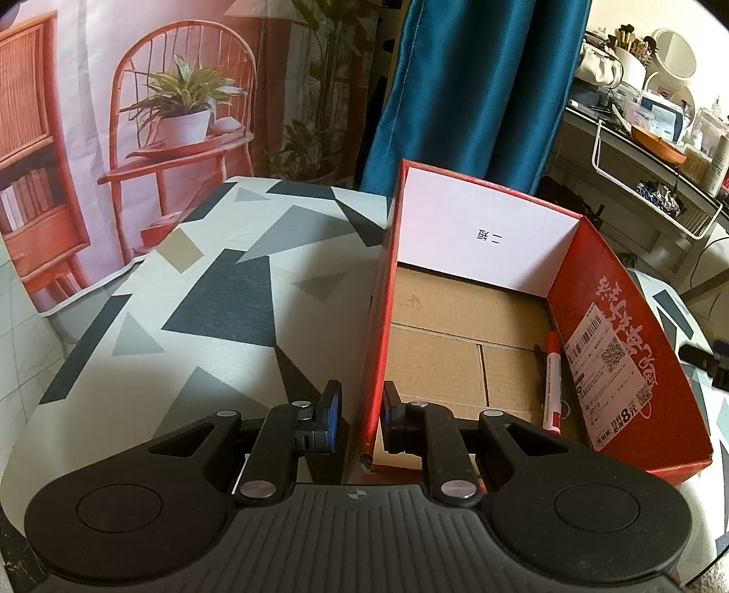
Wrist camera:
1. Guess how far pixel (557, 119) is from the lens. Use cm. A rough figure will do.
47 cm
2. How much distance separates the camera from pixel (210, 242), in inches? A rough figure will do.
15 in
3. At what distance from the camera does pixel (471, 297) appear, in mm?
380 mm
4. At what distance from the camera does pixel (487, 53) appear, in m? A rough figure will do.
0.37 m
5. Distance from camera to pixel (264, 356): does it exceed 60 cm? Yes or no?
No
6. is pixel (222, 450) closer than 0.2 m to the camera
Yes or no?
Yes
